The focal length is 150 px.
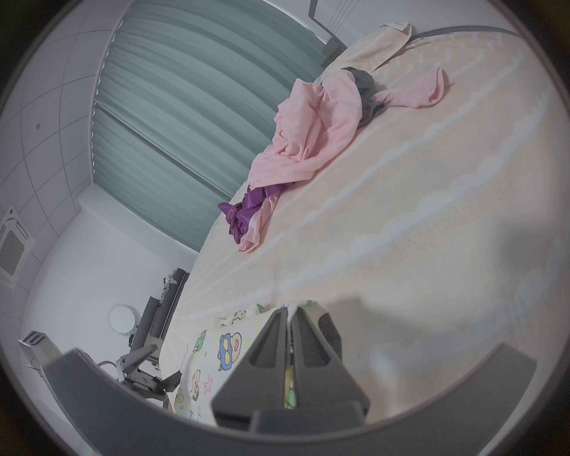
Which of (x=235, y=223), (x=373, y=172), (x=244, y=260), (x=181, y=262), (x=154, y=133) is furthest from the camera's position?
(x=181, y=262)

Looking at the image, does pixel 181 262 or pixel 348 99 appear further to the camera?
pixel 181 262

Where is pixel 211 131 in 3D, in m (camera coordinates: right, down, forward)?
(-0.674, -0.903, 1.204)

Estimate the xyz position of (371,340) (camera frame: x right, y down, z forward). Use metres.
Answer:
(0.052, 0.066, 0.071)

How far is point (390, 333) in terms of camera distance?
6.5cm

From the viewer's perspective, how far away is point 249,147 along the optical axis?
1.30 m

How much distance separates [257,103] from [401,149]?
1359 mm

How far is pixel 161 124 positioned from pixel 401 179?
6.420 ft

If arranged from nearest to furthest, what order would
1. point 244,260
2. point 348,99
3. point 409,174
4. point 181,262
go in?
1. point 409,174
2. point 348,99
3. point 244,260
4. point 181,262

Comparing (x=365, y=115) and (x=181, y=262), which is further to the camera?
(x=181, y=262)

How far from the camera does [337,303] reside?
10.4cm

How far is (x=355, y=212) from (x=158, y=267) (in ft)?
10.41

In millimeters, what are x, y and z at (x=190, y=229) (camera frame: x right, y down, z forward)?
(-1431, 17, 2134)

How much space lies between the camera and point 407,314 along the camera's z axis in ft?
0.21

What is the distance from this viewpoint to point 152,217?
6.673 ft

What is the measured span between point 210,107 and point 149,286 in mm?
2752

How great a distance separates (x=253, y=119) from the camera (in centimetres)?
113.2

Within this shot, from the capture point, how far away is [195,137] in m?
1.23

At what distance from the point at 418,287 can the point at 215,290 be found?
1.296 ft

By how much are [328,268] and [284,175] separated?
177 millimetres

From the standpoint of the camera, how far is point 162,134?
3.880ft

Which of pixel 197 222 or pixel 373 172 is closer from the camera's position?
pixel 373 172

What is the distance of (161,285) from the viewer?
2.12 meters
